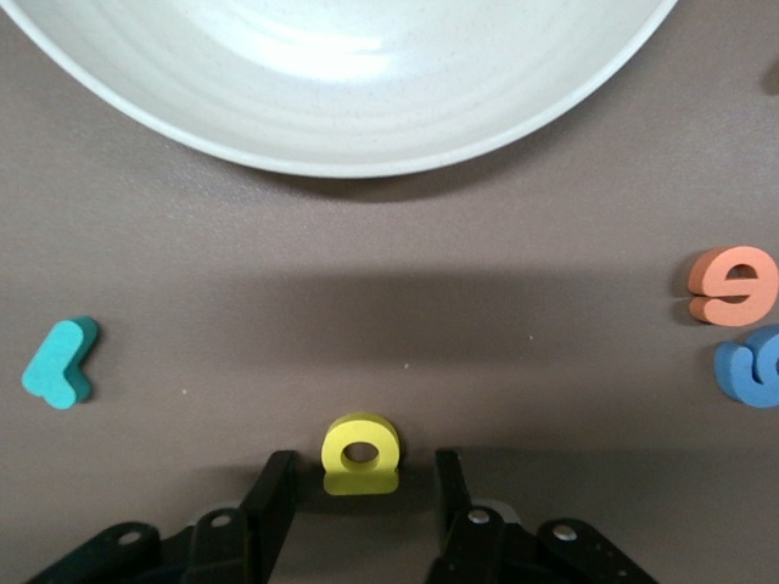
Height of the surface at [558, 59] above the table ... 0.016 metres.
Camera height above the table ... 0.148 metres.
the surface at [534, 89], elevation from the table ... 0.018 metres.
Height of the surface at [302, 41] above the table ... 0.000 metres.
